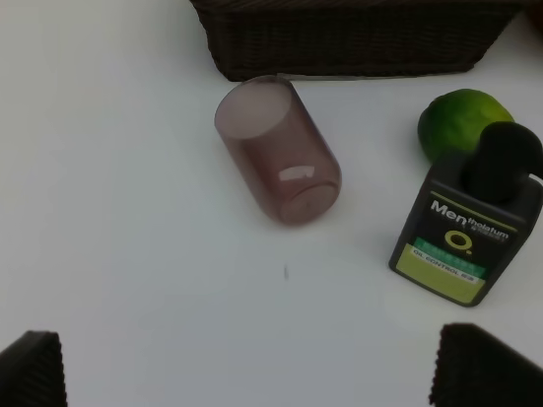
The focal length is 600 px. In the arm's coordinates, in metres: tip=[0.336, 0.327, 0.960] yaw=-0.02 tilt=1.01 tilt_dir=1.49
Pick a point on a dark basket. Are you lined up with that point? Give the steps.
Dark basket: pixel (347, 21)
Spot straight below the gripper: below the picture
Error right in the picture ≈ 0.105 m
Error up in the picture ≈ 0.337 m
Picture right, in the arm's axes = (cos(yaw), sin(yaw)) = (cos(-0.02), sin(-0.02)) = (1.000, -0.020)
Picture up, in the arm's axes = (-sin(yaw), cos(yaw)) = (0.020, 1.000)
Move = error right · picture right + error up · picture up = 0.105 · (1.000, -0.020) + 0.337 · (0.020, 1.000) = (0.112, 0.335) m
Goal = tip + move = (0.336, 0.327) + (0.112, 0.335) = (0.448, 0.662) m
Length of the move = √(0.112² + 0.335²) = 0.353 m
Lined up (within 0.02 m)? 0.353 ≥ 0.02, so no
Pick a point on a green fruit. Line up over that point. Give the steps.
Green fruit: pixel (463, 123)
Spot straight below the gripper: below the picture
Error right in the picture ≈ 0.185 m
Error up in the picture ≈ 0.249 m
Picture right, in the arm's axes = (cos(yaw), sin(yaw)) = (cos(-0.02), sin(-0.02)) = (1.000, -0.020)
Picture up, in the arm's axes = (-sin(yaw), cos(yaw)) = (0.020, 1.000)
Move = error right · picture right + error up · picture up = 0.185 · (1.000, -0.020) + 0.249 · (0.020, 1.000) = (0.190, 0.245) m
Goal = tip + move = (0.336, 0.327) + (0.190, 0.245) = (0.526, 0.572) m
Length of the move = √(0.190² + 0.245²) = 0.310 m
Already lined up (within 0.02 m)? 0.310 ≥ 0.02, so no
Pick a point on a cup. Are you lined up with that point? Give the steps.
Cup: pixel (279, 149)
Spot straight below the gripper: below the picture
Error right in the picture ≈ 0.048 m
Error up in the picture ≈ 0.216 m
Picture right, in the arm's axes = (cos(yaw), sin(yaw)) = (cos(-0.02), sin(-0.02)) = (1.000, -0.020)
Picture up, in the arm's axes = (-sin(yaw), cos(yaw)) = (0.020, 1.000)
Move = error right · picture right + error up · picture up = 0.048 · (1.000, -0.020) + 0.216 · (0.020, 1.000) = (0.052, 0.215) m
Goal = tip + move = (0.336, 0.327) + (0.052, 0.215) = (0.388, 0.542) m
Length of the move = √(0.052² + 0.215²) = 0.221 m
Lined up (within 0.02 m)? 0.221 ≥ 0.02, so no
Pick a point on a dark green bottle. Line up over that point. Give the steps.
Dark green bottle: pixel (473, 227)
Spot straight below the gripper: below the picture
Error right in the picture ≈ 0.147 m
Error up in the picture ≈ 0.134 m
Picture right, in the arm's axes = (cos(yaw), sin(yaw)) = (cos(-0.02), sin(-0.02)) = (1.000, -0.020)
Picture up, in the arm's axes = (-sin(yaw), cos(yaw)) = (0.020, 1.000)
Move = error right · picture right + error up · picture up = 0.147 · (1.000, -0.020) + 0.134 · (0.020, 1.000) = (0.150, 0.131) m
Goal = tip + move = (0.336, 0.327) + (0.150, 0.131) = (0.486, 0.458) m
Length of the move = √(0.150² + 0.131²) = 0.199 m
Already lined up (within 0.02 m)? 0.199 ≥ 0.02, so no
